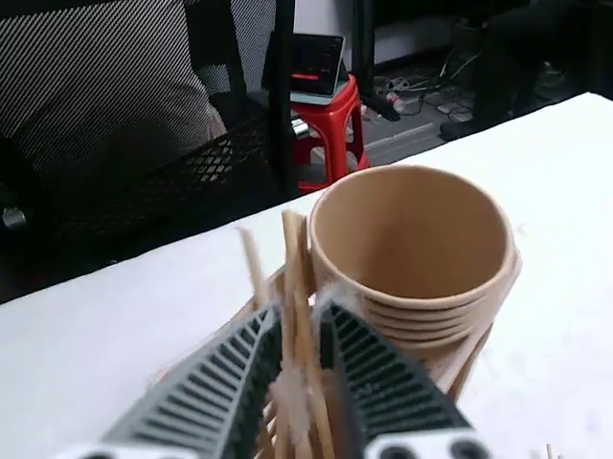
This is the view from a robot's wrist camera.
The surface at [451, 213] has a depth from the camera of 178 mm.
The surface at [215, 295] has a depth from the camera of 343 mm.
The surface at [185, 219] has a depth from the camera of 664 mm.
